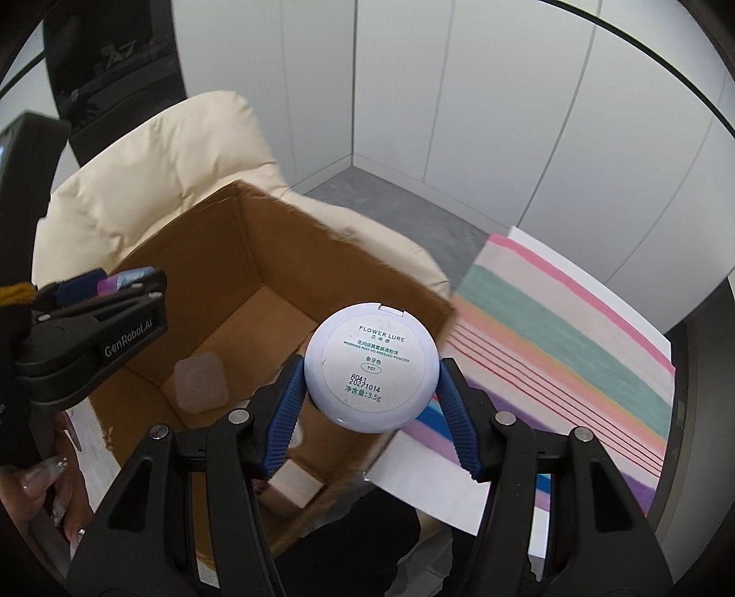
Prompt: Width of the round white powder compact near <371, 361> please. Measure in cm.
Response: Close to 5.4 centimeters.

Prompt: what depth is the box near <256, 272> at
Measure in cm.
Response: About 44.0 centimeters.

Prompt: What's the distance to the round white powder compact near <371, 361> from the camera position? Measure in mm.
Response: About 109 millimeters.

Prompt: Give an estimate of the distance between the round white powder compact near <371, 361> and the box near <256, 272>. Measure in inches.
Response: It's about 15.1 inches.

